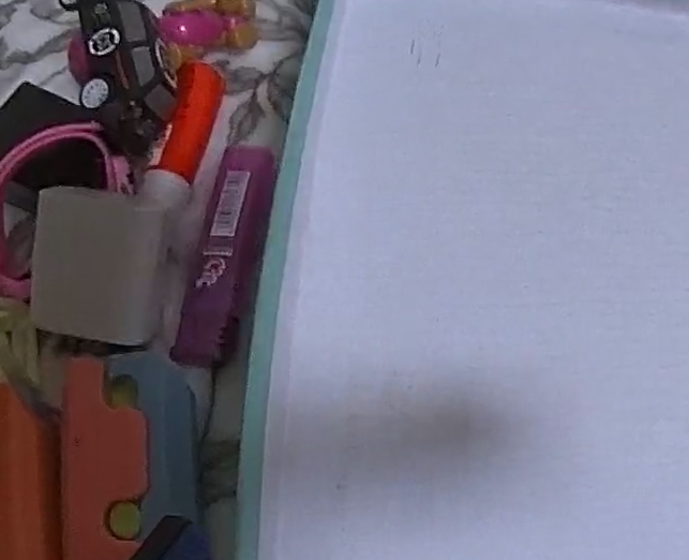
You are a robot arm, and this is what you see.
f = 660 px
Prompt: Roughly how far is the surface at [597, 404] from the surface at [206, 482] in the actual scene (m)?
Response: That's roughly 0.121 m.

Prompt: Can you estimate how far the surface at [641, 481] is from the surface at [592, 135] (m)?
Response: Straight line: 0.131 m.

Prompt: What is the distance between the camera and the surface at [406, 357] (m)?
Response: 0.200 m.

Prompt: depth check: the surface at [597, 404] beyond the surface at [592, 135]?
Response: No

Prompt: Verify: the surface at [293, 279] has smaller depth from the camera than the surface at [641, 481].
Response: No

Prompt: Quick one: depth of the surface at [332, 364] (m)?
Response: It's 0.201 m away.

